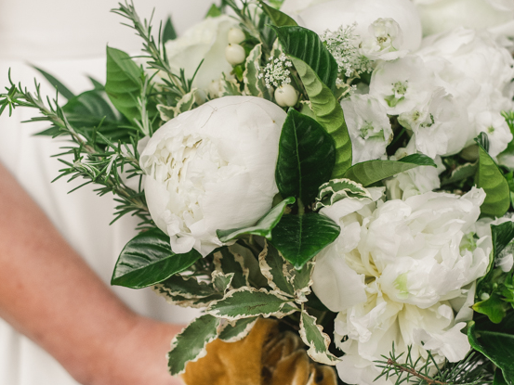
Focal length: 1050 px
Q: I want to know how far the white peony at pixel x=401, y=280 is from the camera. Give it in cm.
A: Around 62.0cm.
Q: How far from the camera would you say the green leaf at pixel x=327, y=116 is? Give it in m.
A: The green leaf at pixel x=327, y=116 sits about 0.629m away.
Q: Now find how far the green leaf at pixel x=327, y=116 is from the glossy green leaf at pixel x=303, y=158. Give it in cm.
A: Somewhere around 3.1cm.
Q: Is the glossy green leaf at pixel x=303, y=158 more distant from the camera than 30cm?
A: Yes.
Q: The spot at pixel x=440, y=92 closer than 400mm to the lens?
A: No.
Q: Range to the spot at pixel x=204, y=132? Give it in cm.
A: Looks like 60.1cm.
